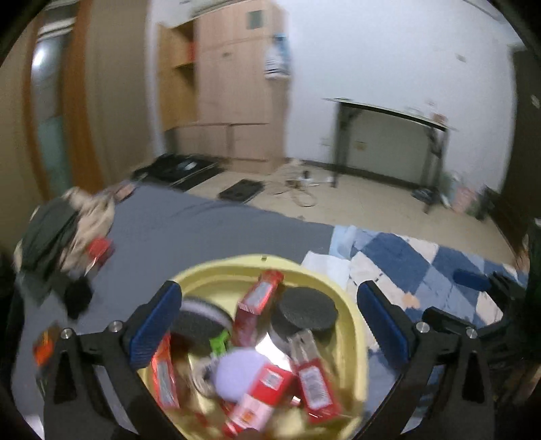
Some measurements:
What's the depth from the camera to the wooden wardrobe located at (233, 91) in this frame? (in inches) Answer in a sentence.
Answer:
The wooden wardrobe located at (233, 91) has a depth from the camera of 56.4 inches.
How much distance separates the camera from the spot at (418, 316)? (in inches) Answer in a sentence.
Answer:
The camera is separated from the spot at (418, 316) by 8.2 inches.
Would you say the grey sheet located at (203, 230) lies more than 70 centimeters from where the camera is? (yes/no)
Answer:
no
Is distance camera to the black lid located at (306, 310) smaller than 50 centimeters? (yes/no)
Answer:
yes
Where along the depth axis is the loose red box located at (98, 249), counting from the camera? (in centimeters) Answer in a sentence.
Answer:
In this image, the depth of the loose red box located at (98, 249) is roughly 30.6 centimeters.
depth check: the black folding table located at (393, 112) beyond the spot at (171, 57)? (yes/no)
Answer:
no
